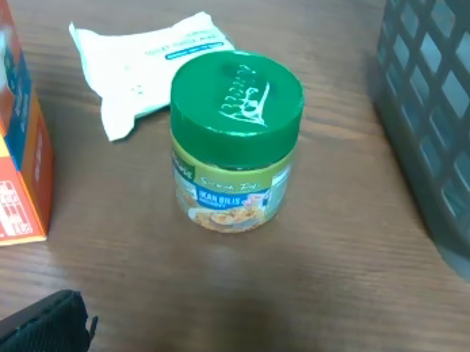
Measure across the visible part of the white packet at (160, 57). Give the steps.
Physical span ≈ 10.2 cm
Edges: (88, 84), (223, 35)
Apparent span = √((223 − 88)² + (84 − 35)²) = 144 px
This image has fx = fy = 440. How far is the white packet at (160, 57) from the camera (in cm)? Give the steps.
Depth = focal length × physical span / apparent span = 440 × 10.2 / 144 = 31.2 cm
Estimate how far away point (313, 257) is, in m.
0.26
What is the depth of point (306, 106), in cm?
34.6
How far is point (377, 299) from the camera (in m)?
0.24
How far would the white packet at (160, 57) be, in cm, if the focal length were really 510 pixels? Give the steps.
Depth = focal length × physical span / apparent span = 510 × 10.2 / 144 = 36.1 cm
